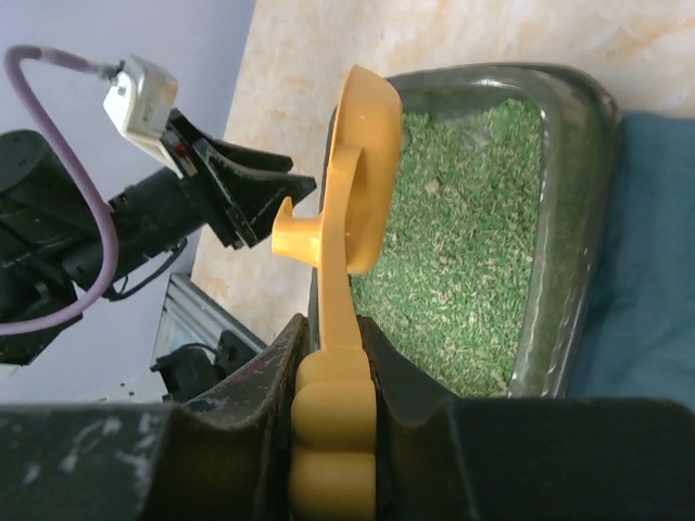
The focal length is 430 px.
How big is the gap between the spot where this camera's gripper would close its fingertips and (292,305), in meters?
0.457

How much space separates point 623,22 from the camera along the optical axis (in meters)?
0.345

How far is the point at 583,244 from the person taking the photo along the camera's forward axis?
29.6 cm

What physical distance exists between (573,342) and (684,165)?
13.9cm

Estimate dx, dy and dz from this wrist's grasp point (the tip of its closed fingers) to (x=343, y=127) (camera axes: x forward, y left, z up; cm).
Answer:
(2.7, -0.2, 7.7)

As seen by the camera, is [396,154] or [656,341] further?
[656,341]

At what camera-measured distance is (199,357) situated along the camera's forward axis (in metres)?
0.559

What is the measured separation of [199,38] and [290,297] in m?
0.463

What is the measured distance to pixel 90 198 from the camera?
0.919 ft

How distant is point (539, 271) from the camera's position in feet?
0.956

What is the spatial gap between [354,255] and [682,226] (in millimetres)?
250

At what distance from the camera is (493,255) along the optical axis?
1.244 ft

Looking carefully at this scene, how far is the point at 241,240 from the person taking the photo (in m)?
0.364

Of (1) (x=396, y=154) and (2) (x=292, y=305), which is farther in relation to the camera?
(2) (x=292, y=305)

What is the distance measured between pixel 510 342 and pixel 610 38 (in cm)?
26.9

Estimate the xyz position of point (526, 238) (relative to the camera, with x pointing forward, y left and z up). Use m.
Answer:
(0.369, -0.156, 0.022)

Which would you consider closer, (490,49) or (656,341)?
(656,341)

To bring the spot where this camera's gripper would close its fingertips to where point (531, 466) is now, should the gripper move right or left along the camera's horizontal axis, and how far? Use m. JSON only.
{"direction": "right", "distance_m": 0.017}

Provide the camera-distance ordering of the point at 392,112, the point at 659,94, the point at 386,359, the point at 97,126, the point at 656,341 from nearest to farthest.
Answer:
1. the point at 386,359
2. the point at 392,112
3. the point at 656,341
4. the point at 659,94
5. the point at 97,126

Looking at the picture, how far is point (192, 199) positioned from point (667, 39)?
0.385 m

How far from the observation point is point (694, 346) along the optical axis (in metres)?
0.289

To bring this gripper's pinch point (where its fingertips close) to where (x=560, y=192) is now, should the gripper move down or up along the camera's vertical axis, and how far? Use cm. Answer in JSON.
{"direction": "up", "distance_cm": 6.7}

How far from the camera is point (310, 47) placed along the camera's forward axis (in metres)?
0.589

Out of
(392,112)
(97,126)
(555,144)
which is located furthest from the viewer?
(97,126)

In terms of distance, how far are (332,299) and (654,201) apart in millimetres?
291

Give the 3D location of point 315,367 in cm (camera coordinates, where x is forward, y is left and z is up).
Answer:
(9.4, 0.7, -2.3)

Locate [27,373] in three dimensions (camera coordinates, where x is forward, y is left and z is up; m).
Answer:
(0.714, 0.543, -0.187)
